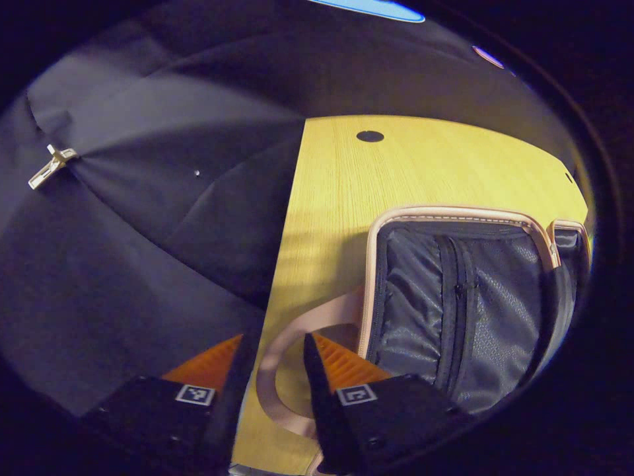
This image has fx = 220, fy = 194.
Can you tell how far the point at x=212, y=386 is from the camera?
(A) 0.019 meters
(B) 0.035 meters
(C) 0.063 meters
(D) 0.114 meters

C

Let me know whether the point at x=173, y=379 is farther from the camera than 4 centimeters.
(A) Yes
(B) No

A

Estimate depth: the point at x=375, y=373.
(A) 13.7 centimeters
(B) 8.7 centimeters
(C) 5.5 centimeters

B

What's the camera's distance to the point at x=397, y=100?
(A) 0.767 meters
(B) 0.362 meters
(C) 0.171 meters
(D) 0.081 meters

B

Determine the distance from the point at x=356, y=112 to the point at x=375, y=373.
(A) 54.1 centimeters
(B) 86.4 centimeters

A

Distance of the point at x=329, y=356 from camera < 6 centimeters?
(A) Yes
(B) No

B

